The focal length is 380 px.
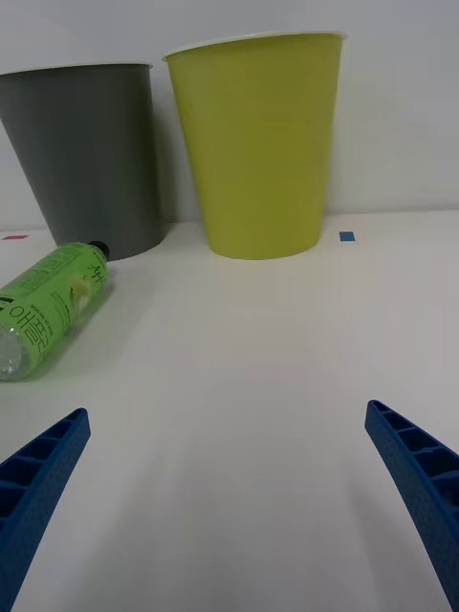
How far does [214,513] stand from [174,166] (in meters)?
0.53

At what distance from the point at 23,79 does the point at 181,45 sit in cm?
22.9

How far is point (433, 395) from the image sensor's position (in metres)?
0.24

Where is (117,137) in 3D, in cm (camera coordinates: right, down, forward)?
(-13.2, -20.2, 44.3)

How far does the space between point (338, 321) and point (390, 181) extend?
348 millimetres

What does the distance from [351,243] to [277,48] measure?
24.3cm

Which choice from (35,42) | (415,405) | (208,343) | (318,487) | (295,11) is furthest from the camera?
(35,42)

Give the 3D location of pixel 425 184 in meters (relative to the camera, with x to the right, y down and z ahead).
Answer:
(0.299, -0.187, 0.565)

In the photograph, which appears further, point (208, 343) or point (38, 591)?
point (208, 343)

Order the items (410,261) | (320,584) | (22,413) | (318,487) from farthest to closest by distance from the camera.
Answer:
(410,261) > (22,413) > (318,487) > (320,584)

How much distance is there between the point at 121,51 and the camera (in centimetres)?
52.4

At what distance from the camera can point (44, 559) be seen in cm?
17.6

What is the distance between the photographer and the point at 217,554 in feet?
0.56

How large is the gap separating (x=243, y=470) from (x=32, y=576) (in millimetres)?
110

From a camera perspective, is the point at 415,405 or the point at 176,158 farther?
the point at 176,158

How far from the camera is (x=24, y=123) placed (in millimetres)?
418

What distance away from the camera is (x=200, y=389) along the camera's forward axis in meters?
0.27

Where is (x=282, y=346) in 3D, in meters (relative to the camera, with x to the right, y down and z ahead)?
(0.044, 0.033, 0.307)

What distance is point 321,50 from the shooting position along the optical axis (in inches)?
14.15

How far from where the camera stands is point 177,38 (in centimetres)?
50.8

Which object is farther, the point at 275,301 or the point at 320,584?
the point at 275,301

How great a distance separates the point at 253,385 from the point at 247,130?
26.7 centimetres

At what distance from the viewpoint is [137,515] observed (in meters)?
0.19
